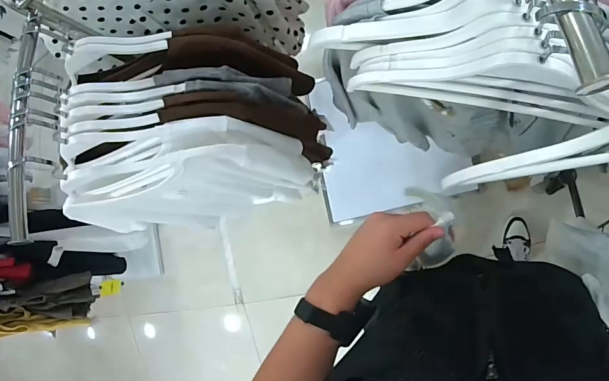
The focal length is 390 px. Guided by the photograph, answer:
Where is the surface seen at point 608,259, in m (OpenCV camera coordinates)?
(0.522, 0.130, 0.527)

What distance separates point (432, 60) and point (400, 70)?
0.04m

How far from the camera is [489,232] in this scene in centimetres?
129.2

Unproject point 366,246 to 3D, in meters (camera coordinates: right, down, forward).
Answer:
(0.068, 0.062, 0.431)

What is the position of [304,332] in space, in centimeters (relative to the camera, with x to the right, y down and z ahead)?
(-0.5, 16.2, 43.4)

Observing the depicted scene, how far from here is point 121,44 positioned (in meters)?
0.50

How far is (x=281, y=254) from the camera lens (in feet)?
5.53

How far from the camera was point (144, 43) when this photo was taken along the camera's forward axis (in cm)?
51.0

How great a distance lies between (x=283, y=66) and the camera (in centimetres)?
65.5

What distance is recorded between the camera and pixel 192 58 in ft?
1.80

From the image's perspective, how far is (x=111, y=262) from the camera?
4.940ft

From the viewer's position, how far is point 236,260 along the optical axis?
1659 mm

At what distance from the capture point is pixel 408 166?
4.088ft

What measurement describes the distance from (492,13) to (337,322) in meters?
0.37
